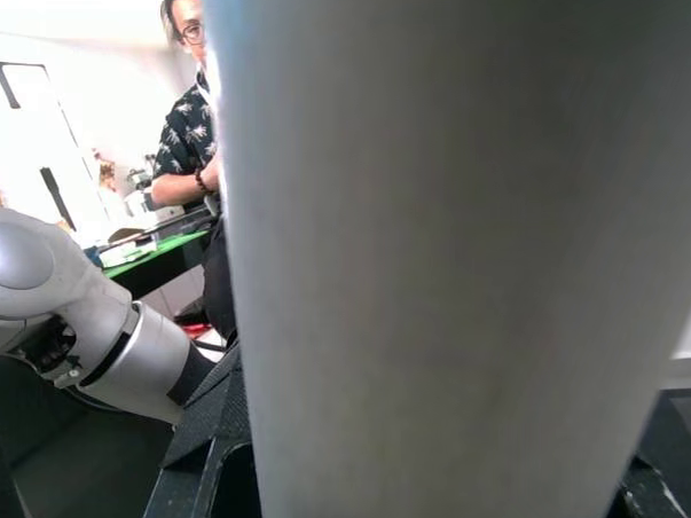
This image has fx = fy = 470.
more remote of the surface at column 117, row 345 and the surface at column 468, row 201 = the surface at column 117, row 345
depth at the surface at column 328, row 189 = 44 millimetres
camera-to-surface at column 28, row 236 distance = 236 millimetres
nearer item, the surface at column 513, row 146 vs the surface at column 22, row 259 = the surface at column 513, row 146
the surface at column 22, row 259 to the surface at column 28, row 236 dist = 14 millimetres
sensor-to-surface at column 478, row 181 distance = 41 millimetres
